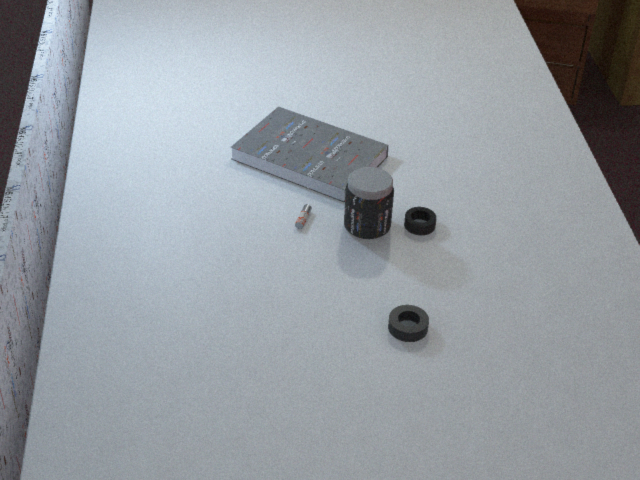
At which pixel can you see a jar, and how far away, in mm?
(369, 203), 1608 mm

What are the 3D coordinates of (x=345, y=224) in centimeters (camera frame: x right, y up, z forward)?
(4.1, 2.5, 166.7)

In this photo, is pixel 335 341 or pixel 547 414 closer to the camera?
pixel 547 414

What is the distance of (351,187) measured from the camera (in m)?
1.61

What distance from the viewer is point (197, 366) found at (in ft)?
4.72

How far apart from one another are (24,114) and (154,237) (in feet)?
0.91

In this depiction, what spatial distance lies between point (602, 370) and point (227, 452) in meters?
0.54

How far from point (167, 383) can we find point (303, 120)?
2.103 ft

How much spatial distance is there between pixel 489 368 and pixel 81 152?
2.698 feet

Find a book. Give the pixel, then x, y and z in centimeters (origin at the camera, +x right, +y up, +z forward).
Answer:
(307, 152), at (-2.2, 15.1, 179.5)

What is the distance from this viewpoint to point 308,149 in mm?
1802

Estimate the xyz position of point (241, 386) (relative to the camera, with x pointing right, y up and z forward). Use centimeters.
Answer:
(-10.7, -19.9, 141.2)

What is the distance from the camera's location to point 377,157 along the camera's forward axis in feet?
5.90

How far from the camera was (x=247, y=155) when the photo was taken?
179.3 centimetres

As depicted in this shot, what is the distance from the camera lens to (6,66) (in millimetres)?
3213

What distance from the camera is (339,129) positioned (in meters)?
1.85

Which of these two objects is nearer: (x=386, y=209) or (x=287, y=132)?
(x=386, y=209)

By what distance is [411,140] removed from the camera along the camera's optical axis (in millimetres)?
1879

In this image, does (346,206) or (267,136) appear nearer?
(346,206)
